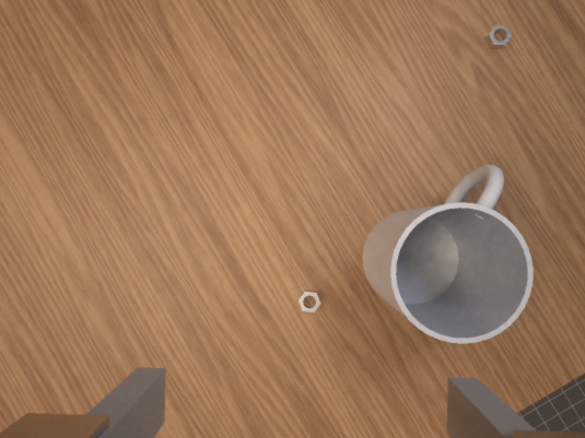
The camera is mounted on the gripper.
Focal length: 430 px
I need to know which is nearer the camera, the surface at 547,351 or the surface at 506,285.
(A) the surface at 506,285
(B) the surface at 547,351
A
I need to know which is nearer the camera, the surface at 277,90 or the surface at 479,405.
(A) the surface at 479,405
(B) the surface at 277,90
A
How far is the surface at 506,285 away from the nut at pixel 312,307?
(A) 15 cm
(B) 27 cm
A
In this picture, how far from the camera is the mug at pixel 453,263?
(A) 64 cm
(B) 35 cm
B
